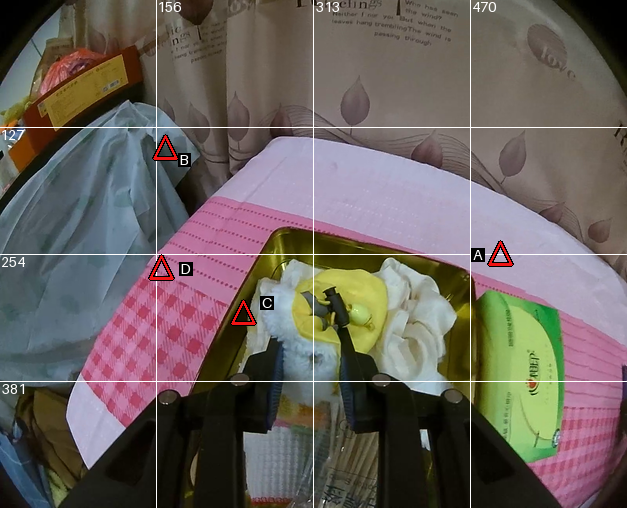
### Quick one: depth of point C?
I'd say 170 mm.

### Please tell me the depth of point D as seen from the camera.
I'd say 239 mm.

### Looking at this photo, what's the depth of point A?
241 mm or so.

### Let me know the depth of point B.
I'd estimate 532 mm.

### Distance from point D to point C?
It's about 144 mm.

